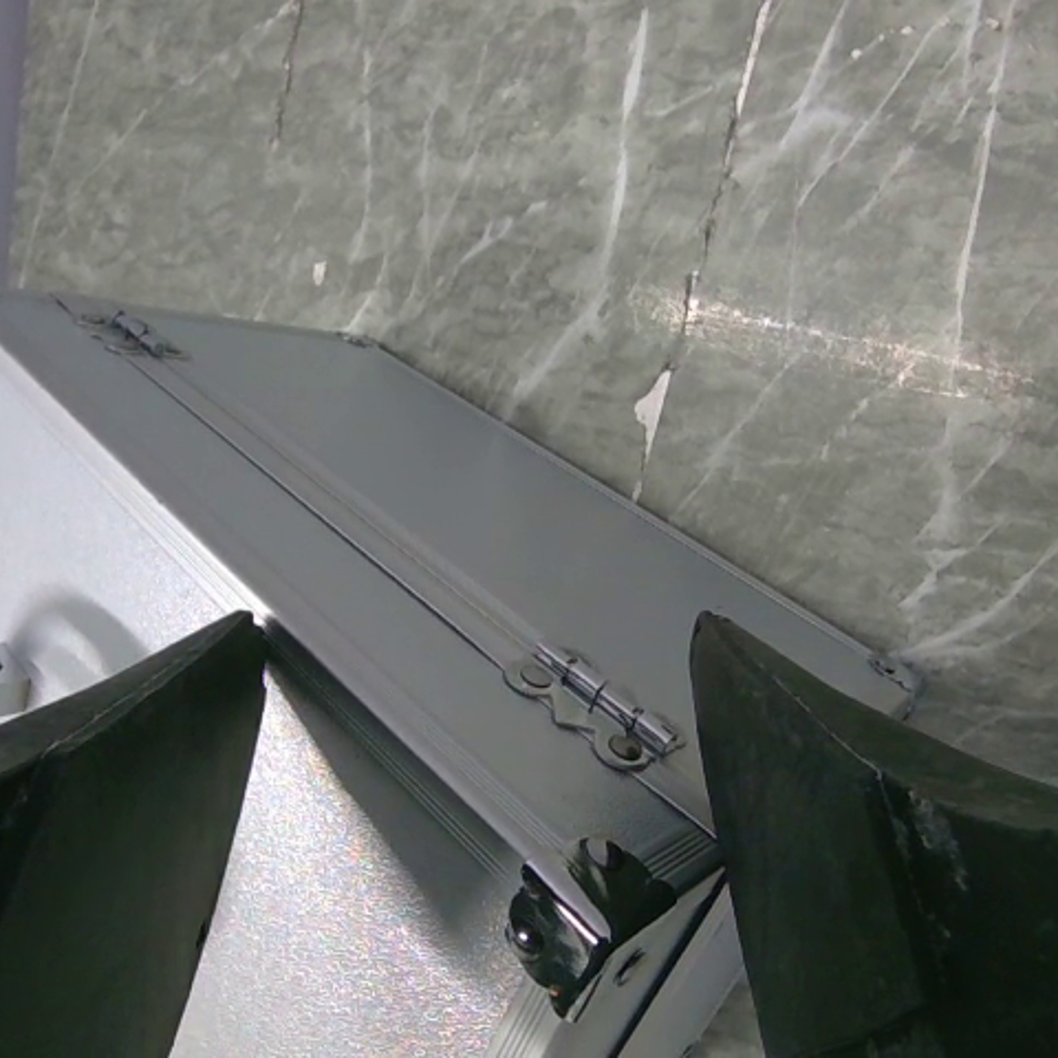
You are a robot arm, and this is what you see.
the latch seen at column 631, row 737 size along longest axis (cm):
2.9
